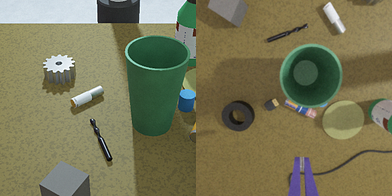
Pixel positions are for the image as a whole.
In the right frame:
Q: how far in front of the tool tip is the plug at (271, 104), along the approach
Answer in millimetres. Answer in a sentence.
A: Ignoring sideways offset, the plug at (271, 104) is ahead of the fingertips along the gripper's axis by 138 mm.
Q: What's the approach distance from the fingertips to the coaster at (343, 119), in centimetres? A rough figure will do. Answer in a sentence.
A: Projected onto the approach axis, the distance from the fingertips to the coaster at (343, 119) comes to 14 cm.
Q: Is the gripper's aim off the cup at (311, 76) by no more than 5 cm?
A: no
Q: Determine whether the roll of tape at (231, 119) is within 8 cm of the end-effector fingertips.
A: no
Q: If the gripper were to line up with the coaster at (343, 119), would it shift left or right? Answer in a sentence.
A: For alignment with the coaster at (343, 119), the direction of travel is right.
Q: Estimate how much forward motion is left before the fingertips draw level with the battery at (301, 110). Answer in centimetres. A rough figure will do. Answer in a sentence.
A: Depth-wise, along the approach, the battery at (301, 110) lies in front of the fingers by 13 cm.
